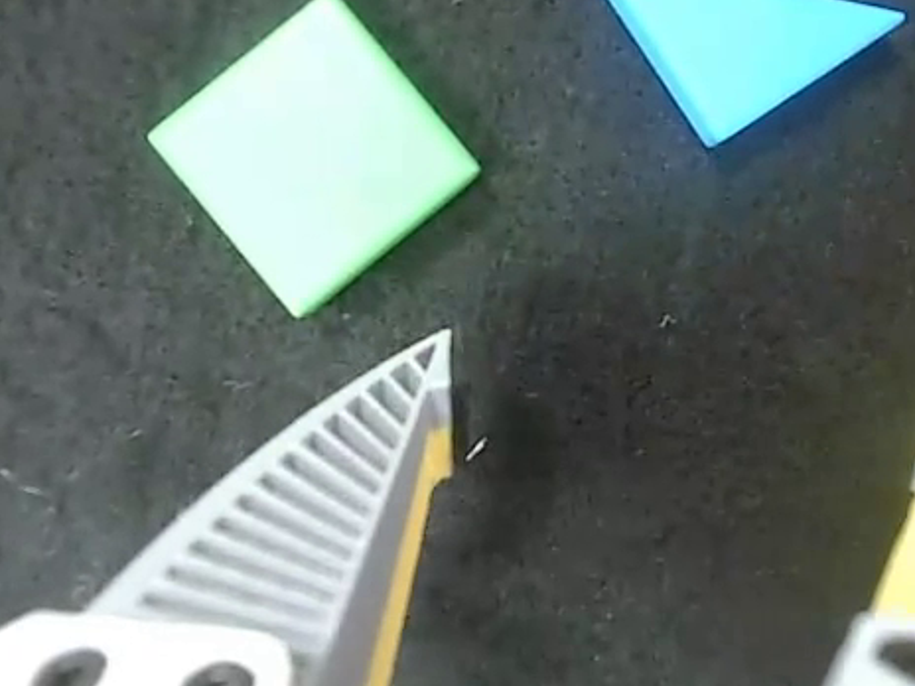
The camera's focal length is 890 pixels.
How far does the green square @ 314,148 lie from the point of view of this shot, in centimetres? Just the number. 13
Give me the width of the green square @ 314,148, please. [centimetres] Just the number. 3
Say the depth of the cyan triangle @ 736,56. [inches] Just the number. 5
